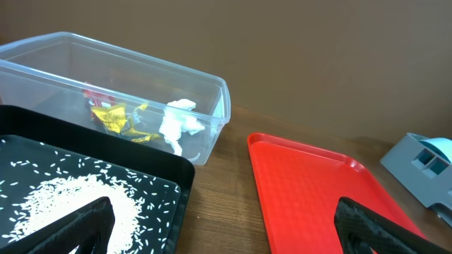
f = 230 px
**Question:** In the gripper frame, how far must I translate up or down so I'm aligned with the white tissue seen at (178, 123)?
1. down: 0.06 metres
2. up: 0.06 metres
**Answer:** 1

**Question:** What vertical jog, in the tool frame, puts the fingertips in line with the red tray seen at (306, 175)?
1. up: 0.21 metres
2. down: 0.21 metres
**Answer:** 2

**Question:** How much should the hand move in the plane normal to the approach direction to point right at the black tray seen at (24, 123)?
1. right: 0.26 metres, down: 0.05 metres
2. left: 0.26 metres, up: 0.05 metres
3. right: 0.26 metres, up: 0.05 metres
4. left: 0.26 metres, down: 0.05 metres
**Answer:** 4

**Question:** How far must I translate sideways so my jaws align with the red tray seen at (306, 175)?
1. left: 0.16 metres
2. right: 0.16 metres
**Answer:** 2

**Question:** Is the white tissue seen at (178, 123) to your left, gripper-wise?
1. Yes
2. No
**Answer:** 1

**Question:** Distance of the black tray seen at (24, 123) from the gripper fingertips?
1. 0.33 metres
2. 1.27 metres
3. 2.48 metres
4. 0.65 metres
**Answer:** 1

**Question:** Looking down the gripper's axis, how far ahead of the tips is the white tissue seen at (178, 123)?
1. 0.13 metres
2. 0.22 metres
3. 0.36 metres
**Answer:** 2

